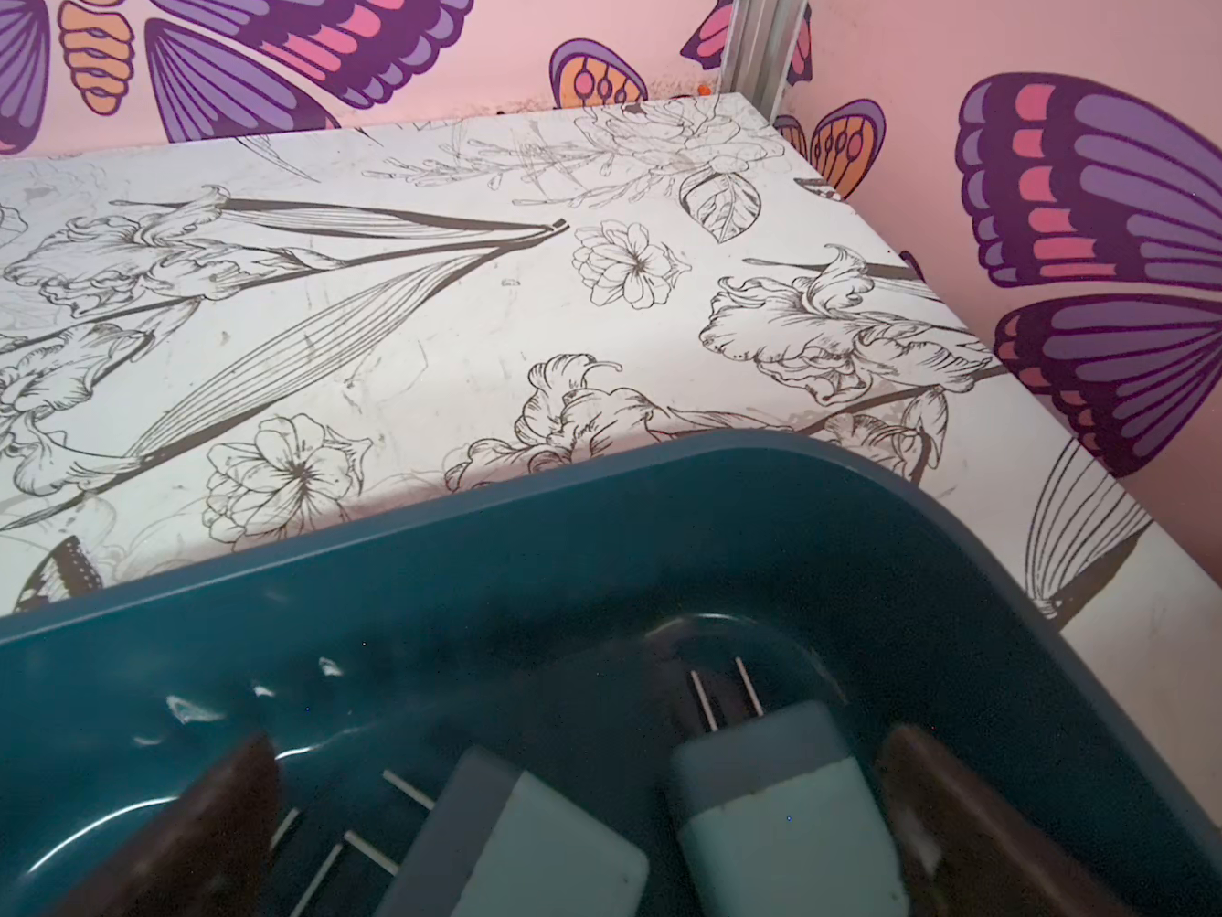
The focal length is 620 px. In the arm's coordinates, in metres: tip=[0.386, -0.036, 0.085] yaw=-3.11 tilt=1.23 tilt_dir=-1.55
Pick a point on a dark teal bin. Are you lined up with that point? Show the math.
Dark teal bin: at (501, 617)
Going straight down, the gripper lands at: (578, 847)
Error right in the image: about -0.021 m
Error up in the image: about 0.048 m
Image right, in the arm's axes = (cos(yaw), sin(yaw)) = (cos(-3.11), sin(-3.11)) = (-1.000, -0.032)
Image up, in the arm's axes = (-sin(yaw), cos(yaw)) = (0.032, -1.000)
Move = error right * image right + error up * image up = -0.021 * (-1.000, -0.032) + 0.048 * (0.032, -1.000) = (0.023, -0.047) m
Goal = tip + move = (0.386, -0.036) + (0.023, -0.047) = (0.409, -0.083) m
Length of the move = sqrt(0.023^2 + (-0.047)^2) = 0.052 m
Lined up (within 0.02 m)? 0.052 >= 0.02, so no
